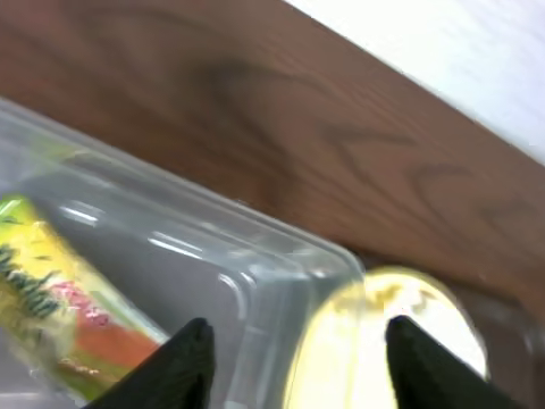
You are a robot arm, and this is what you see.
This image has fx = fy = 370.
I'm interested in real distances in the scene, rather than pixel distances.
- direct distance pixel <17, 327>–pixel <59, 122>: 113mm
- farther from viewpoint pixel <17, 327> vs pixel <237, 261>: Pixel <237, 261>
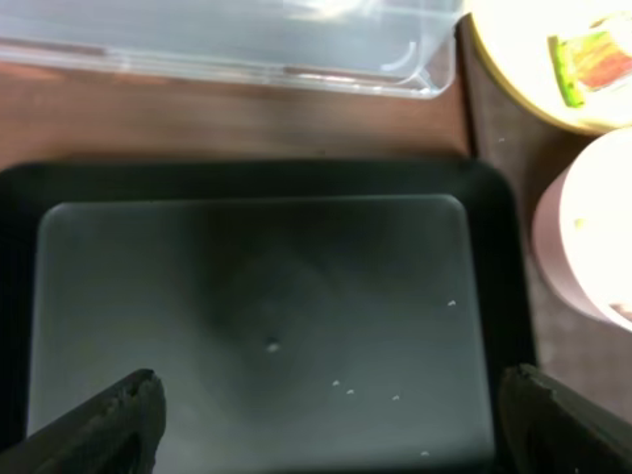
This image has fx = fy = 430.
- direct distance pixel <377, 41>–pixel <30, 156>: 206mm
